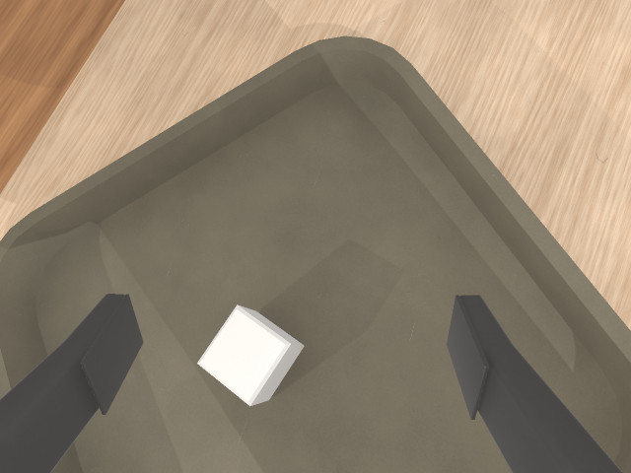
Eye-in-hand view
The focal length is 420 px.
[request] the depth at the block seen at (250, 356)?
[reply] 177 millimeters
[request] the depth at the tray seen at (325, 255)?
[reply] 214 millimeters
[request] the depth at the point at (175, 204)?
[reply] 239 millimeters
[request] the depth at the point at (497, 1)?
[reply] 240 millimeters
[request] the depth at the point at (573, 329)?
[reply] 183 millimeters
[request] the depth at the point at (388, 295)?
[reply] 203 millimeters
